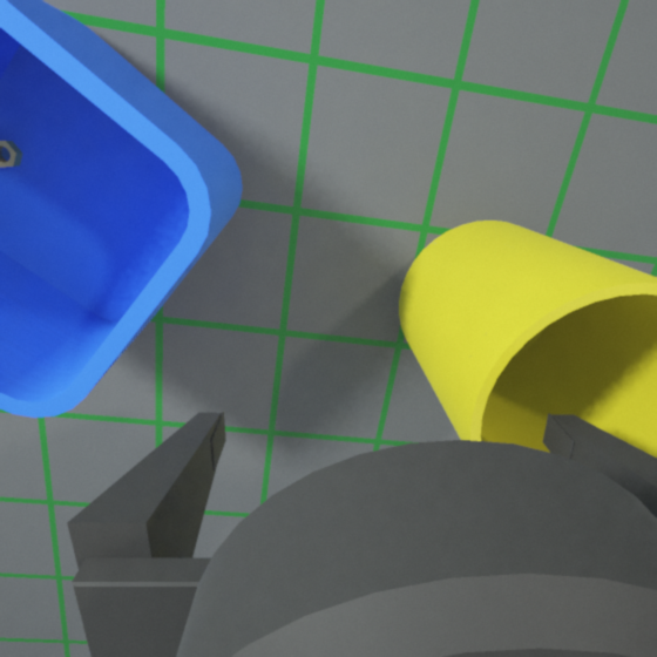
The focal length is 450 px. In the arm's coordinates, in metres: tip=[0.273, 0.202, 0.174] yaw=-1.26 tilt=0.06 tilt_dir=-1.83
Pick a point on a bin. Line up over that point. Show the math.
Bin: at (90, 205)
Going straight down, the gripper lands at: (354, 322)
Gap right in the image ≈ -0.116 m
Gap up in the image ≈ 0.057 m
Image right, in the arm's axes = (cos(yaw), sin(yaw)) = (cos(-1.26), sin(-1.26)) = (0.306, -0.952)
Image up, in the arm's axes = (-sin(yaw), cos(yaw)) = (0.952, 0.306)
Move = gap right · image right + gap up · image up = -0.116 · (0.306, -0.952) + 0.057 · (0.952, 0.306) = (0.019, 0.128) m
New position = tip + move = (0.273, 0.202) + (0.019, 0.128) = (0.292, 0.330) m
Length of the move = √(0.019² + 0.128²) = 0.129 m
Lined up already (within 0.02 m)? 0.129 ≥ 0.02, so no
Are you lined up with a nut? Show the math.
Nut: at (13, 153)
Going straight down, the gripper lands at: (354, 322)
Gap right in the image ≈ -0.140 m
Gap up in the image ≈ 0.078 m
Image right, in the arm's axes = (cos(yaw), sin(yaw)) = (cos(-1.26), sin(-1.26)) = (0.306, -0.952)
Image up, in the arm's axes = (-sin(yaw), cos(yaw)) = (0.952, 0.306)
Move = gap right · image right + gap up · image up = -0.140 · (0.306, -0.952) + 0.078 · (0.952, 0.306) = (0.031, 0.157) m
New position = tip + move = (0.273, 0.202) + (0.031, 0.157) = (0.304, 0.359) m
Length of the move = √(0.031² + 0.157²) = 0.160 m
Lined up (within 0.02 m)? 0.160 ≥ 0.02, so no
